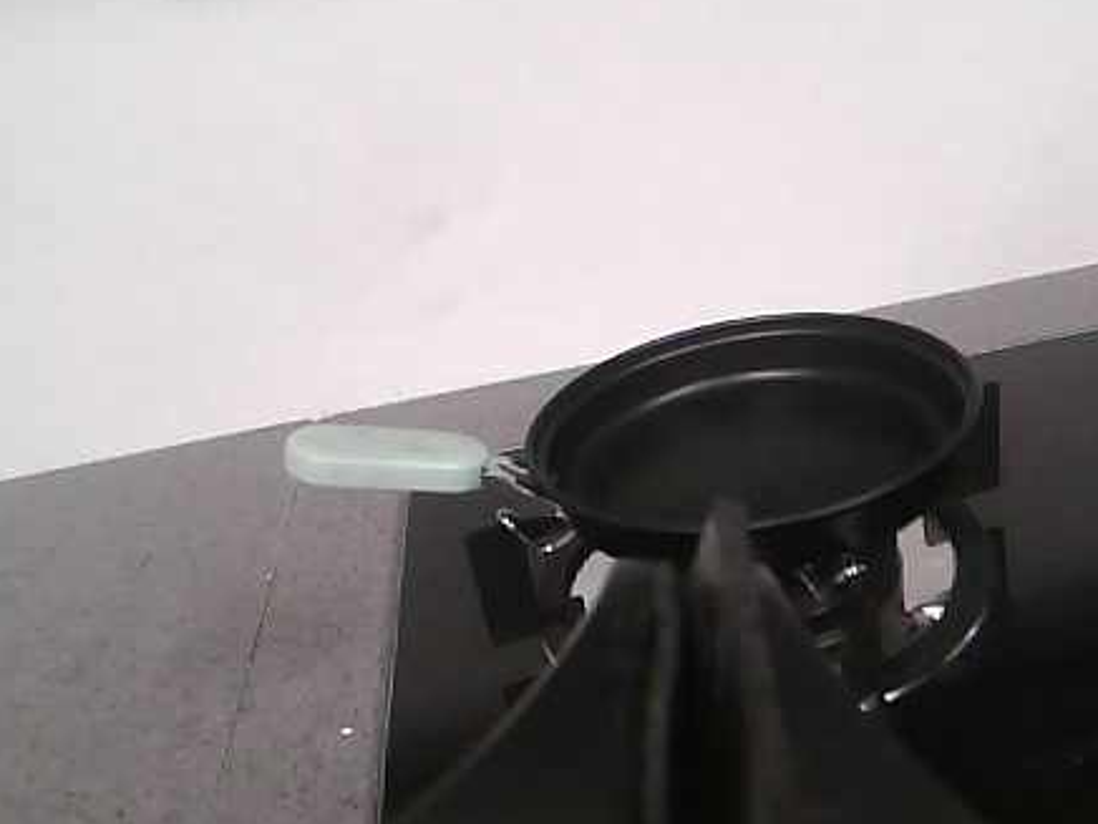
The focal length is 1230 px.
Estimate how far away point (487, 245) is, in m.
0.699
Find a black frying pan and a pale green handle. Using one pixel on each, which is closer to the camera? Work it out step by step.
Black frying pan: pixel (754, 427), depth ≈ 50.2 cm
Pale green handle: pixel (386, 462), depth ≈ 40.2 cm
Compare the depths: 40.2 < 50.2
Closer: pale green handle
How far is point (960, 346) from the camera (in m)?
0.690
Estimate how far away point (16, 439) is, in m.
0.694
